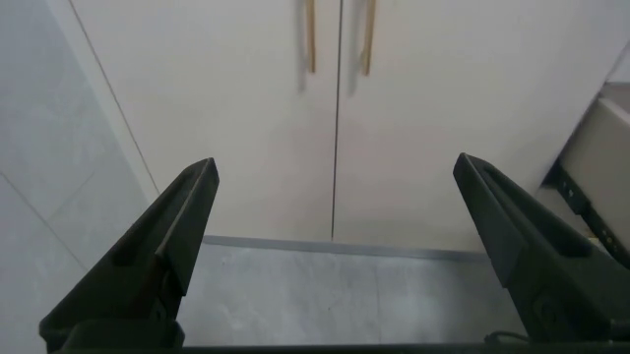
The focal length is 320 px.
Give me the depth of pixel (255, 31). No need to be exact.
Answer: approximately 0.46 m
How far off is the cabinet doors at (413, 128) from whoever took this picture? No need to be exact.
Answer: approximately 0.54 m
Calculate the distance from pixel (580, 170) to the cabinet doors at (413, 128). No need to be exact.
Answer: approximately 0.28 m
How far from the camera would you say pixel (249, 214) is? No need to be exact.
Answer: approximately 0.74 m
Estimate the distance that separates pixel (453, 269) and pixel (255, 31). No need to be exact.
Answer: approximately 0.74 m
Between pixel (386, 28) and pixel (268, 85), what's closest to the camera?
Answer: pixel (386, 28)
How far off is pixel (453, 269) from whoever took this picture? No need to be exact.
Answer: approximately 0.84 m
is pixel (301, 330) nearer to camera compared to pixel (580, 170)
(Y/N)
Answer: N
